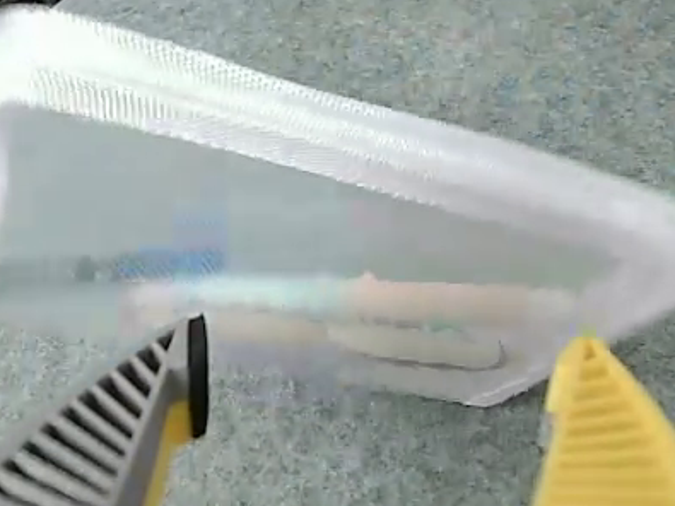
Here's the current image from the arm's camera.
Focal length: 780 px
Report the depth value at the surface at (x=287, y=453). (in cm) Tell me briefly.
The range from the camera to the surface at (x=287, y=453) is 32.4 centimetres.
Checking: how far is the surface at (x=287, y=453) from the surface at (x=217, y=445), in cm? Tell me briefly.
The straight-line distance between the surface at (x=287, y=453) and the surface at (x=217, y=445) is 3.1 centimetres.
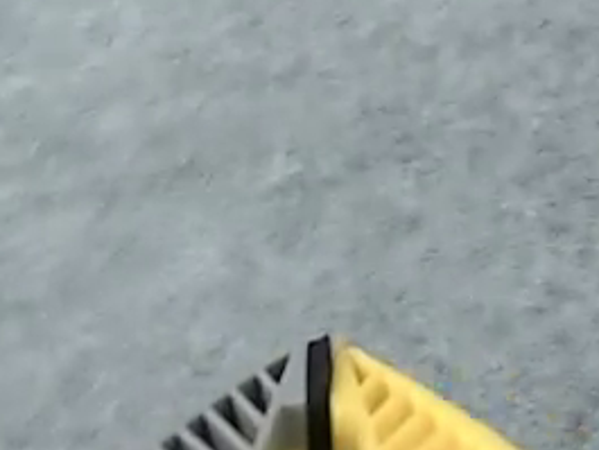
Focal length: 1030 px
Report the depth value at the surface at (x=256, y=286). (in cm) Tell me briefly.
The range from the camera to the surface at (x=256, y=286) is 28.8 centimetres.
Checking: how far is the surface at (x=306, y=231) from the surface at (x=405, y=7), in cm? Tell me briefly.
The straight-line distance between the surface at (x=306, y=231) and the surface at (x=405, y=7) is 7.8 centimetres.
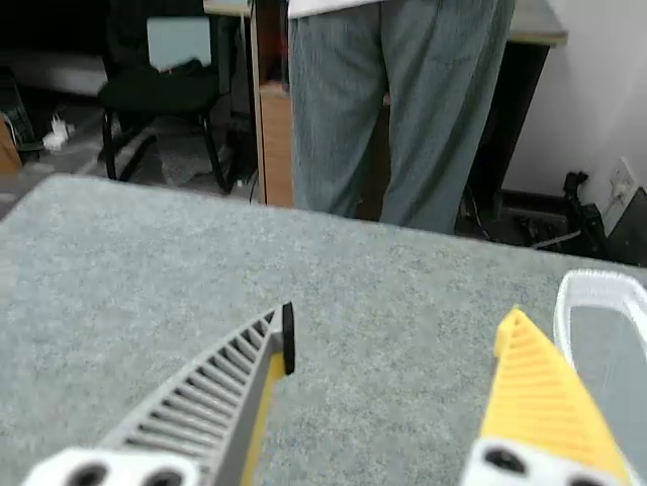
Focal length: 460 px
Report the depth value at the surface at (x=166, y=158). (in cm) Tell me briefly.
The range from the camera to the surface at (x=166, y=158) is 191.6 centimetres.
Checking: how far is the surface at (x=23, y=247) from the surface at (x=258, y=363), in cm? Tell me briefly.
The straight-line distance between the surface at (x=23, y=247) and the surface at (x=258, y=363) is 51.7 centimetres.
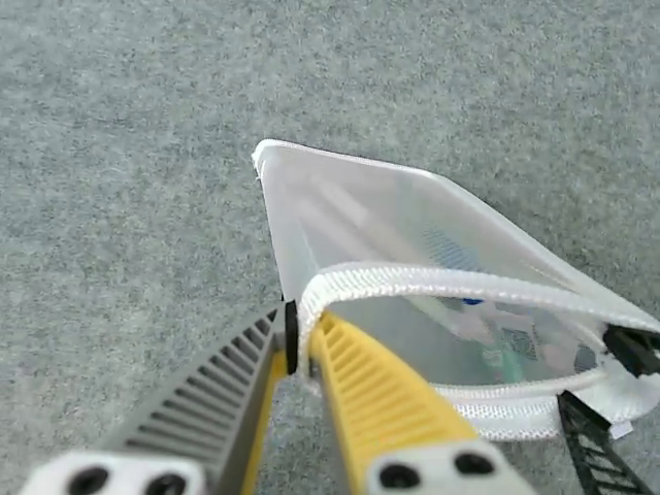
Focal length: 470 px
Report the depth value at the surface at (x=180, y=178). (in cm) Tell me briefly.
The range from the camera to the surface at (x=180, y=178) is 30.2 centimetres.
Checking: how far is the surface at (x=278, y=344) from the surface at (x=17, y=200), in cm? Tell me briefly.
The straight-line distance between the surface at (x=278, y=344) and the surface at (x=17, y=200) is 24.6 centimetres.
